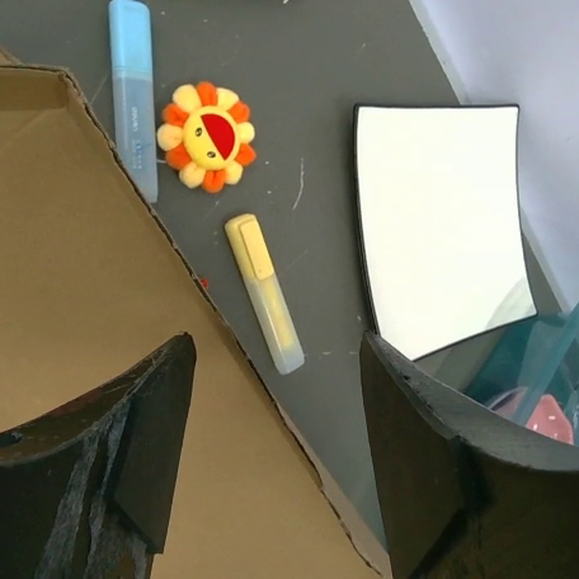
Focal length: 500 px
Along the tool's pointing axis, how far past the tip is the blue marker at x=130, y=19? Answer in centimeters.
=> 22.0 centimeters.
Please report the left/right offset of the blue marker at x=130, y=19 from the gripper. Answer in centimeters.
=> Close to 8.8 centimeters to the left.
